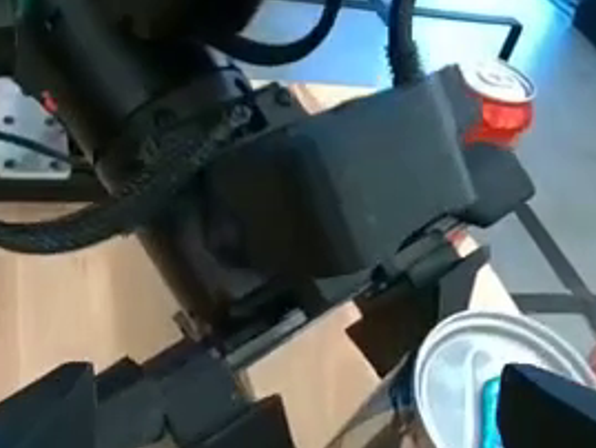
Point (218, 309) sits 7.9 inches from the camera.
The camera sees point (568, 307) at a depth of 75.1 inches.
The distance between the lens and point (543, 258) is 81.0 inches.
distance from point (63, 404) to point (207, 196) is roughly 4.6 inches
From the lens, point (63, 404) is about 3.4 inches away.
